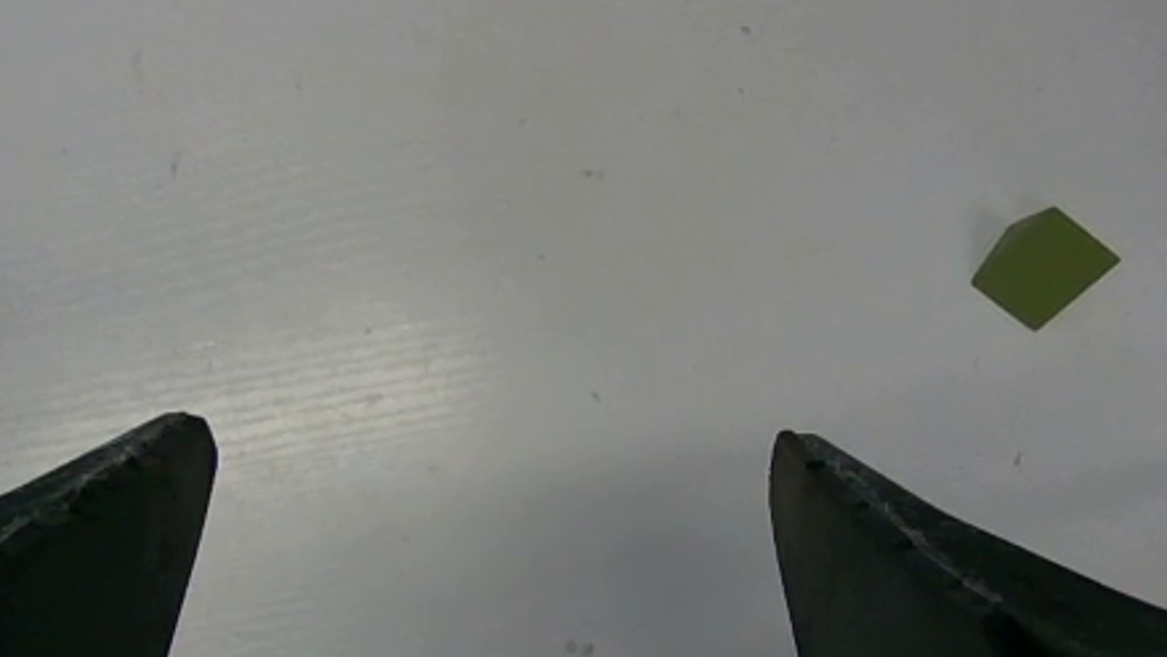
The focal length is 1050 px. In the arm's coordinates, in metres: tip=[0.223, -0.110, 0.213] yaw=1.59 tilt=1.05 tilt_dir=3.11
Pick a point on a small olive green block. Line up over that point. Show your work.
Small olive green block: pixel (1043, 262)
Going straight down, the gripper lands at: (461, 481)
Offset right in the image ≈ 0.196 m
Offset up in the image ≈ 0.074 m
Image right, in the arm's axes = (cos(yaw), sin(yaw)) = (cos(1.59), sin(1.59)) = (-0.019, 1.000)
Image up, in the arm's axes = (-sin(yaw), cos(yaw)) = (-1.000, -0.019)
Move = offset right × image right + offset up × image up = 0.196 × (-0.019, 1.000) + 0.074 × (-1.000, -0.019) = (-0.078, 0.195) m
New position = tip + move = (0.223, -0.110) + (-0.078, 0.195) = (0.145, 0.085) m
Length of the move = √((-0.078)² + 0.195²) = 0.210 m
Lined up already (within 0.02 m)? 0.210 ≥ 0.02, so no
